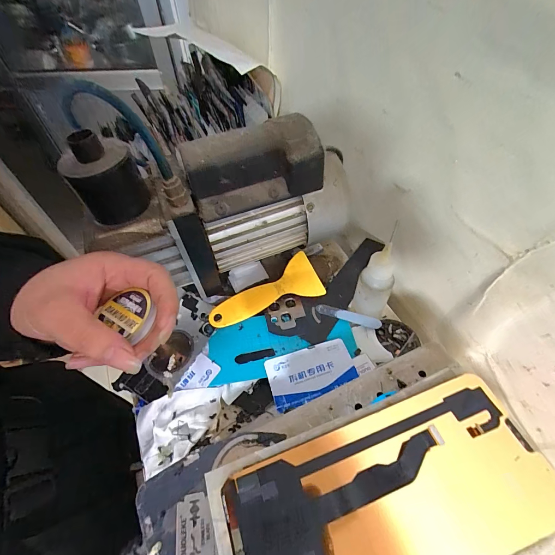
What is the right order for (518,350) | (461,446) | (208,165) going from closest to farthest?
(461,446)
(208,165)
(518,350)

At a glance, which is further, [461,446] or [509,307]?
[509,307]

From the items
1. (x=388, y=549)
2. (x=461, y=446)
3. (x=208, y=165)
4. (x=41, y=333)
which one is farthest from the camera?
(x=208, y=165)

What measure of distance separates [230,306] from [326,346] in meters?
0.12

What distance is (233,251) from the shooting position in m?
0.32

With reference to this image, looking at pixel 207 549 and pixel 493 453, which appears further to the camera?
pixel 207 549

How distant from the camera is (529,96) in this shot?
0.23 meters

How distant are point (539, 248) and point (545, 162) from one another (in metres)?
0.07

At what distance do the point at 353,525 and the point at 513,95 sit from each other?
1.027ft

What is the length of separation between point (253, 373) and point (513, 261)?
26.5cm

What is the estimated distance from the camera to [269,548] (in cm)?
13.8

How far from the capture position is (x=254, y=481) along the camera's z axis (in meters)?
0.15

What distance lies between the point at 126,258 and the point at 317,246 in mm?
269

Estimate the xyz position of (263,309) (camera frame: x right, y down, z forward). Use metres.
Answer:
(-0.017, 0.037, 0.351)

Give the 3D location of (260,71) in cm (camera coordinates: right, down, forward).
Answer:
(-3.2, -38.7, 57.6)

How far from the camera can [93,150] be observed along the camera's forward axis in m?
0.24

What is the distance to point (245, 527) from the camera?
0.14 m

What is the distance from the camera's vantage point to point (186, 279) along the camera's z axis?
0.33 metres

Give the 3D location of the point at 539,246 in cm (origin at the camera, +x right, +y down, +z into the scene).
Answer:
(21.6, -2.6, 25.3)

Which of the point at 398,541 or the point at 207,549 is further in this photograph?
the point at 207,549

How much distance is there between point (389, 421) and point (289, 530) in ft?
0.24

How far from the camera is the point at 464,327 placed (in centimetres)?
34.6

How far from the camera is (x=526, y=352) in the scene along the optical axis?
29.1cm
